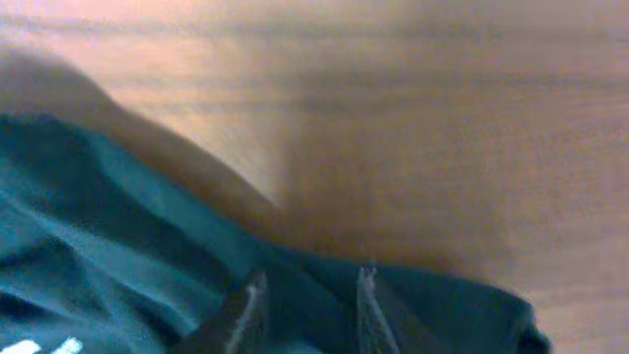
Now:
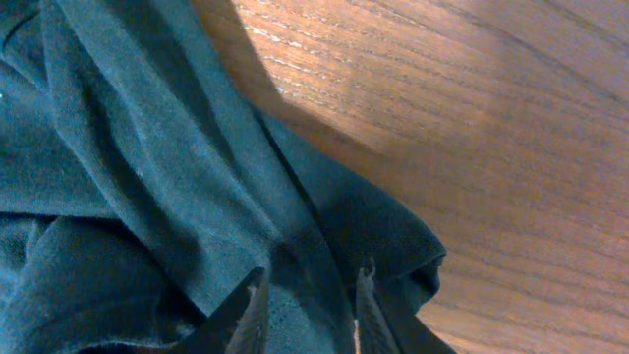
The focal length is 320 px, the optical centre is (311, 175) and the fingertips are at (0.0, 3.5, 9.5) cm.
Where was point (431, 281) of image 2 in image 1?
[540, 340]
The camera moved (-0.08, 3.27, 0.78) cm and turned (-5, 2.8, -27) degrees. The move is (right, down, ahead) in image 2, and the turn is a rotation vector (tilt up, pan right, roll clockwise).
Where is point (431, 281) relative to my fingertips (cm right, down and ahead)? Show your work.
Match in image 1: (540, 340)
Lens distortion: small
With the camera's turn undone = (540, 340) rotated by (5, -2.8, 27) degrees = (422, 378)
Disparity in y = 378 - 281 = 97 px
Pixels from centre = 378 - 175 = 203 px
Depth = (focal length * move down - pixels from centre * move ahead) / disparity = (320 * 3.27 - 203 * 0.78) / 97 = (1046.4 - 158.34) / 97 = 888.06 / 97 = 9.2 cm
Right of the camera = (x - centre x) * depth / focal length = (431 - 311) * 9.2 / 320 = 3.5 cm
Down from the camera = (y - centre y) * depth / focal length = (281 - 175) * 9.2 / 320 = 3.0 cm
From the fingertips = (right, down, depth) - fingertips = (3.5, 3.0, 9.2) - (0.0, 3.5, 9.5) = (3.5, -0.5, -0.3) cm
If I closed now, would that point be between the fingertips? maybe
